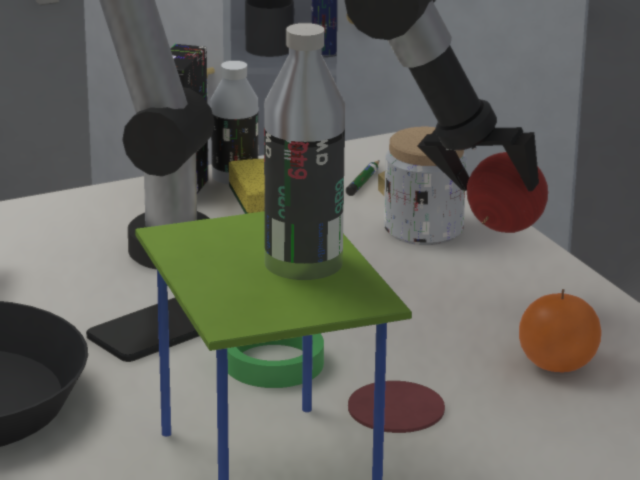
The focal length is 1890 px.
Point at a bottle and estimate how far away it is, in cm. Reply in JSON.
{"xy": [304, 163], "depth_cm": 151.9}
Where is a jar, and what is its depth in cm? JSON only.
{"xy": [420, 193], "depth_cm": 206.2}
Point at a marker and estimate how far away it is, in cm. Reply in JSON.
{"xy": [362, 178], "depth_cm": 223.3}
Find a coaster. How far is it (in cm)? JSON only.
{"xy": [401, 406], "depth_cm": 176.4}
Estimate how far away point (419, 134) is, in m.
2.097
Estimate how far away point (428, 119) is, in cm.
328.2
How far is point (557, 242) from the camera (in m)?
3.374
